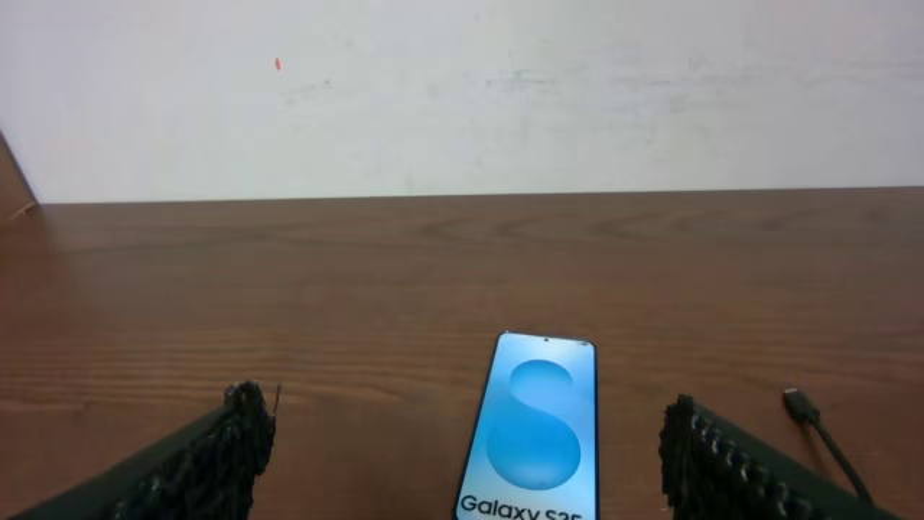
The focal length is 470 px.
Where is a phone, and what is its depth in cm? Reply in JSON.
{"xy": [530, 478], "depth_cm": 25.8}
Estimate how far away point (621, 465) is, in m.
0.273
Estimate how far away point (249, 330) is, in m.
0.385
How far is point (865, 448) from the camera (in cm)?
27.9
